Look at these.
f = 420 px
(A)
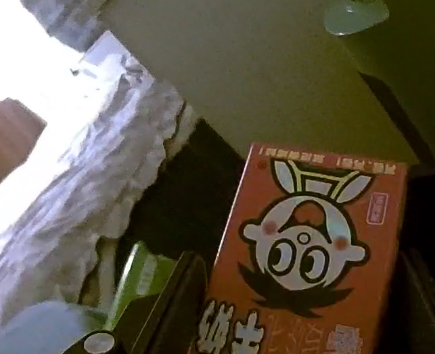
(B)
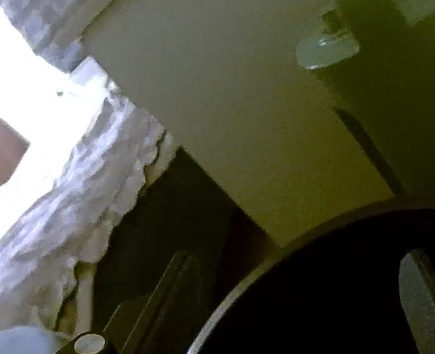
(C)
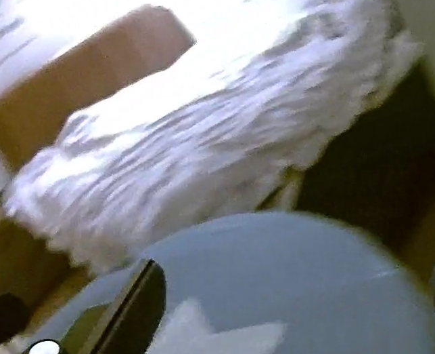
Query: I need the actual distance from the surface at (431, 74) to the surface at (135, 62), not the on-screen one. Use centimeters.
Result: 243.3 cm
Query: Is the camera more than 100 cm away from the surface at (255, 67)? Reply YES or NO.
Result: YES
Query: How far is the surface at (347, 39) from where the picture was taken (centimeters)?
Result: 111.3 cm
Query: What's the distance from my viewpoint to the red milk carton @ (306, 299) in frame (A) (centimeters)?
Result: 10.3 cm
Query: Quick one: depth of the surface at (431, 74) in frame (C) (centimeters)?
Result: 62.7 cm
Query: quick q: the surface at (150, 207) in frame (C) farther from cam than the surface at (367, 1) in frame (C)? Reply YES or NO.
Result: NO
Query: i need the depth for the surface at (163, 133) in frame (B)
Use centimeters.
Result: 107.9 cm
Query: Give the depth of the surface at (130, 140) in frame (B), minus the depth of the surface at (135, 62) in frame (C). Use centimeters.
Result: -172.9 cm
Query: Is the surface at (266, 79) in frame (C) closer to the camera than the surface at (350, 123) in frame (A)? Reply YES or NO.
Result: NO
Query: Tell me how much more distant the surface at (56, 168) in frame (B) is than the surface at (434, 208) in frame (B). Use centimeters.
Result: 168.1 cm
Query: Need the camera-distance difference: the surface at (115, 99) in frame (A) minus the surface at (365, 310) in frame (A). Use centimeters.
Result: 163.4 cm
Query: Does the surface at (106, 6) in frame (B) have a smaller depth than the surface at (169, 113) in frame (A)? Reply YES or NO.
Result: YES
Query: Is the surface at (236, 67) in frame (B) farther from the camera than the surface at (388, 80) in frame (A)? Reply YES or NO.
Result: YES
